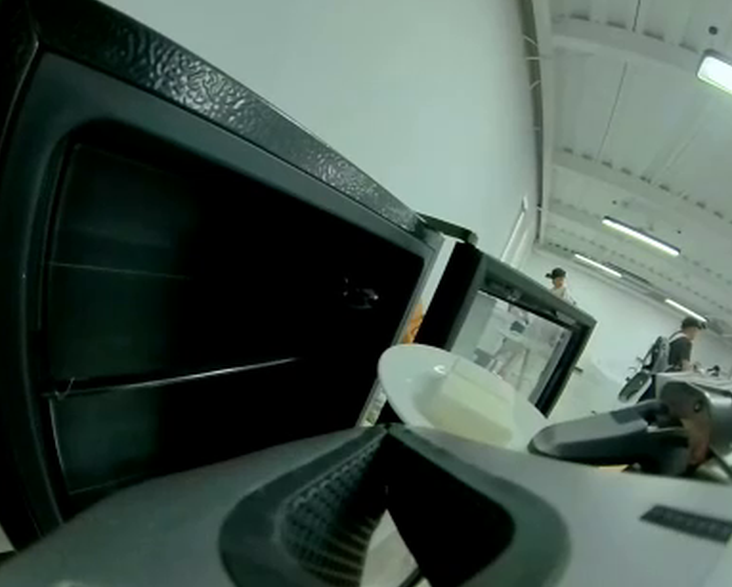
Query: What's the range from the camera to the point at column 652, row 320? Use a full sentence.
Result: From the lens, the point at column 652, row 320 is about 3.082 m away.
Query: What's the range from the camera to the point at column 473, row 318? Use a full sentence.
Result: From the lens, the point at column 473, row 318 is about 0.367 m away.
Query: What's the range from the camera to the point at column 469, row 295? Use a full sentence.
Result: From the lens, the point at column 469, row 295 is about 0.305 m away.
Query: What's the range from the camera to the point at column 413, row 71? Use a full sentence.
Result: From the lens, the point at column 413, row 71 is about 0.809 m away.
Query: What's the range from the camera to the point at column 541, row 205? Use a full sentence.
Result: From the lens, the point at column 541, row 205 is about 3.658 m away.
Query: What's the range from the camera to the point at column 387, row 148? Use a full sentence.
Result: From the lens, the point at column 387, row 148 is about 0.891 m away.
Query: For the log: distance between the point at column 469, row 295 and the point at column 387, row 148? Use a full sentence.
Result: The point at column 469, row 295 and the point at column 387, row 148 sit about 0.761 m from each other.
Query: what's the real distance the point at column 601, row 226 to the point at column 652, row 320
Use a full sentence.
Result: A string stretched from the point at column 601, row 226 to the point at column 652, row 320 would measure 1.661 m.
